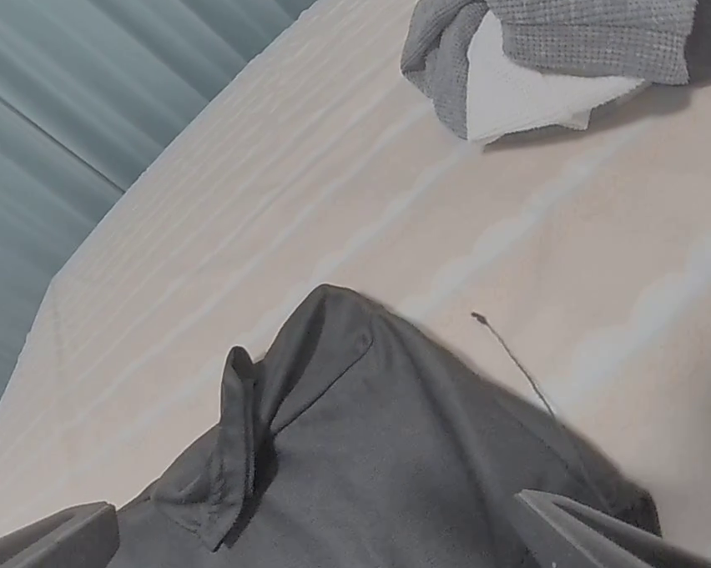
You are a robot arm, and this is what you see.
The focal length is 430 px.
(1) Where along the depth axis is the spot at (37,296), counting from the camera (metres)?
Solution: Around 1.475 metres.
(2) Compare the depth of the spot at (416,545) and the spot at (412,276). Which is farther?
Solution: The more distant is the spot at (412,276).
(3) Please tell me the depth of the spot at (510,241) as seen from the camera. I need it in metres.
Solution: 0.200 metres or so.
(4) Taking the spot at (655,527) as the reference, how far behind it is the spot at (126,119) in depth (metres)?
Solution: The spot at (126,119) is farther by 1.094 metres.
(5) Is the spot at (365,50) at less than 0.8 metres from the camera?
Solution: Yes
